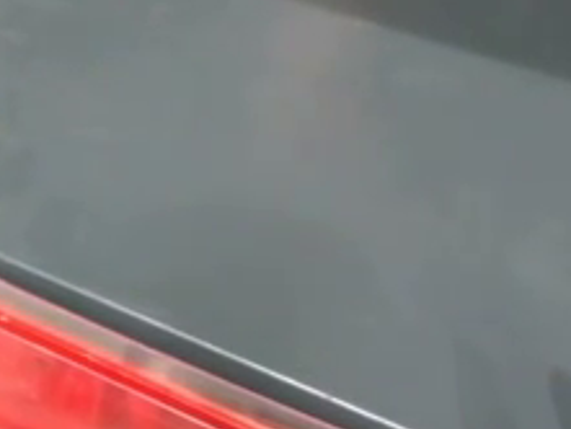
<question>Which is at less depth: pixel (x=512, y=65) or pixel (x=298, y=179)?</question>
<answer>Pixel (x=298, y=179).</answer>
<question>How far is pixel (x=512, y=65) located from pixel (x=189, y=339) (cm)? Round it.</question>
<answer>~13 centimetres.</answer>
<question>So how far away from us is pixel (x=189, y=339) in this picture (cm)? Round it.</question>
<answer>~18 centimetres.</answer>
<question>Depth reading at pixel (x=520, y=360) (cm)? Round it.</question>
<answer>~18 centimetres.</answer>
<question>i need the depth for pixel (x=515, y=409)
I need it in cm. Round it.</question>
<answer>~17 centimetres.</answer>
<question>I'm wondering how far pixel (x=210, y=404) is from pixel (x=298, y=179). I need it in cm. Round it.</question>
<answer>~7 centimetres.</answer>
